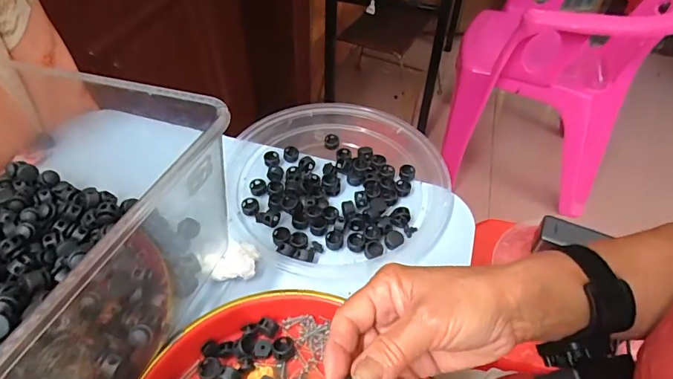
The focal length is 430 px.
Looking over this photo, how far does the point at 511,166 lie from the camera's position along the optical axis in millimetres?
1580

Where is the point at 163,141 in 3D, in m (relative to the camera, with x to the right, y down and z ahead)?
(-0.198, -0.055, 0.498)

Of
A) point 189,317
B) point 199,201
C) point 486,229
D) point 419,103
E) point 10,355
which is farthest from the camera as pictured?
point 419,103

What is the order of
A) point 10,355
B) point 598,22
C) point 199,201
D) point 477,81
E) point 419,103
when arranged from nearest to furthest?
point 10,355 → point 199,201 → point 598,22 → point 477,81 → point 419,103

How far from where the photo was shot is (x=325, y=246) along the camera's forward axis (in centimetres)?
40.6

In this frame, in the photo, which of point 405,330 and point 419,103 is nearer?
point 405,330

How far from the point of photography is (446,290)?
0.256 m

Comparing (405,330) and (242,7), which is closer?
(405,330)

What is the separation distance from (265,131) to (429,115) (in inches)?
56.99

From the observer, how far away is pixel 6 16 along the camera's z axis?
1.279ft

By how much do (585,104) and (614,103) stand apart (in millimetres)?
98

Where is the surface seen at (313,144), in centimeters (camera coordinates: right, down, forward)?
(-2.7, -5.2, 50.5)

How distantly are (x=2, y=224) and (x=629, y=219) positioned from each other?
2.236 m

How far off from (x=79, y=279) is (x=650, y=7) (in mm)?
1564

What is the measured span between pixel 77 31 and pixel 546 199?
1463 mm

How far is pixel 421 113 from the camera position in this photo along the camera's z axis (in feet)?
6.285

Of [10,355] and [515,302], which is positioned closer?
[10,355]

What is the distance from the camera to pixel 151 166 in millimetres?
508

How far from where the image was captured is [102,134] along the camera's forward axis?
49.5 cm

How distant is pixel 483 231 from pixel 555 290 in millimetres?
483

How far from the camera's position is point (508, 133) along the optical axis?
162.7 cm

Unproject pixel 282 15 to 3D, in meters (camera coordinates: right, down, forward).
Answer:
(-0.178, -0.577, 1.440)

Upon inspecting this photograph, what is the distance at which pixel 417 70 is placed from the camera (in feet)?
5.942
